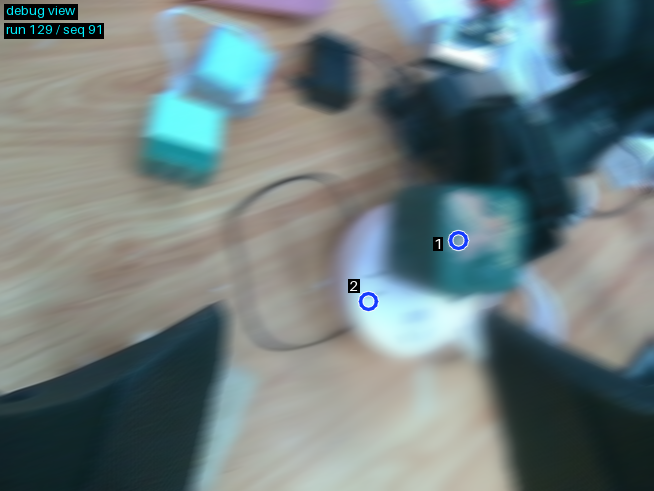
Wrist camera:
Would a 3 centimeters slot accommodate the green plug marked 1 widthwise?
Nope.
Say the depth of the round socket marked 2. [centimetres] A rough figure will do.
28
